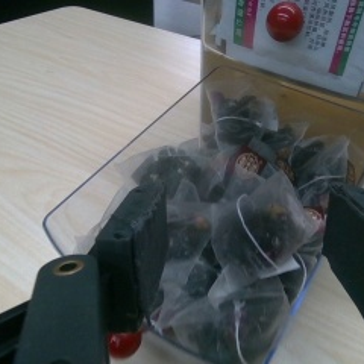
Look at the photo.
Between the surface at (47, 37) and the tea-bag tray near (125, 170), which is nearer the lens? the tea-bag tray near (125, 170)
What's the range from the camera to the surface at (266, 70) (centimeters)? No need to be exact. Approximately 18 centimeters.
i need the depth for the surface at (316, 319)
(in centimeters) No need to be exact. The depth is 19 centimeters.
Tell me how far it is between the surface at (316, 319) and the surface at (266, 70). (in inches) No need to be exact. 6 inches
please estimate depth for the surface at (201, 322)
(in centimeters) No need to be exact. The depth is 14 centimeters.
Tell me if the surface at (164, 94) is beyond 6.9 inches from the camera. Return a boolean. True
